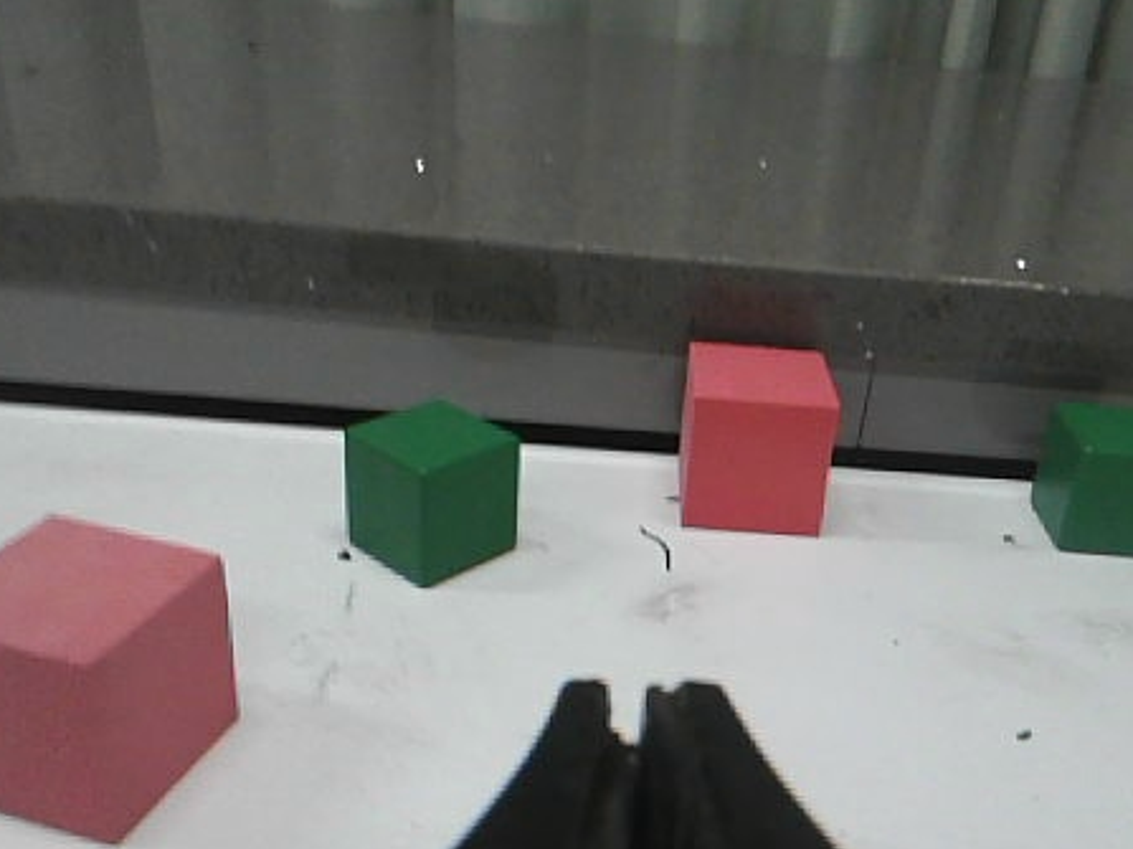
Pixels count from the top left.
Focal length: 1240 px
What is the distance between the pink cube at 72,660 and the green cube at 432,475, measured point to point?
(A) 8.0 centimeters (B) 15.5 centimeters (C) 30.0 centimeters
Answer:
B
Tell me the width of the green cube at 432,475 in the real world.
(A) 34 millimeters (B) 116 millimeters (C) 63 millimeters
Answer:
C
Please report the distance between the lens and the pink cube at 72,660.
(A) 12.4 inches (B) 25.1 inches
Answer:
A
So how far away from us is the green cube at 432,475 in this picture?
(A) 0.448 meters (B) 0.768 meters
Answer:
A
